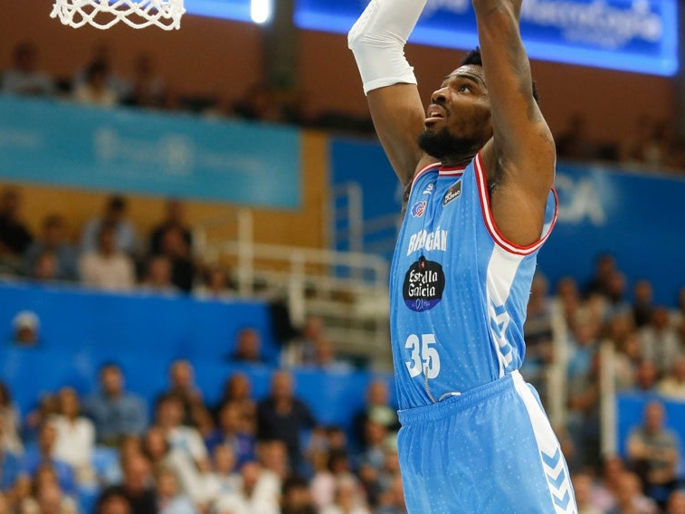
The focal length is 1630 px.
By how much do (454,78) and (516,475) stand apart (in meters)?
1.26

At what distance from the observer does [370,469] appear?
14.4m

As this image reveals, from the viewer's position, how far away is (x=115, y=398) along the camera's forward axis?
14.2m

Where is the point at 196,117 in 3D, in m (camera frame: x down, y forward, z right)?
(-1.64, 19.14, -1.70)

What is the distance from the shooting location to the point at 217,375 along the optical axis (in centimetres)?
1528

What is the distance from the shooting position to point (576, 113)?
981 inches

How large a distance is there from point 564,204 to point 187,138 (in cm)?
531

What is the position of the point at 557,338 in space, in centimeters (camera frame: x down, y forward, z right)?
(83, 1648, 219)

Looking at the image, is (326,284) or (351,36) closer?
(351,36)

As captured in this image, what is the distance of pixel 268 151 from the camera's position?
19.8m

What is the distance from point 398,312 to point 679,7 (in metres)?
21.6

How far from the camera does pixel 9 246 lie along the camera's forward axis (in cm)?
1730

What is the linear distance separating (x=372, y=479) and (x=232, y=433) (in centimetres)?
129

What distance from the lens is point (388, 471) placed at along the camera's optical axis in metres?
14.7

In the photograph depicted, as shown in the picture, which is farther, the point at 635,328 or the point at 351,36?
the point at 635,328

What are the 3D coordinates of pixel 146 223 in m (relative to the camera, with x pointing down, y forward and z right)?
(-0.40, 19.11, -2.29)

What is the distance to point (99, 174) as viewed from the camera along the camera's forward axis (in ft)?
61.5

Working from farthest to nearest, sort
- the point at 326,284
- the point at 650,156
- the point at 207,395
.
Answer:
the point at 650,156 → the point at 326,284 → the point at 207,395

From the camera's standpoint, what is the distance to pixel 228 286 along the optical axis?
1781cm

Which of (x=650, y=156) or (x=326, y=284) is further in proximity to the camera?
(x=650, y=156)

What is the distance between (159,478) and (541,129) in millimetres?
8819

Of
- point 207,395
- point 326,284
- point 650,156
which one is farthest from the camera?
point 650,156

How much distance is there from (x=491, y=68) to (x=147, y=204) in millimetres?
14684
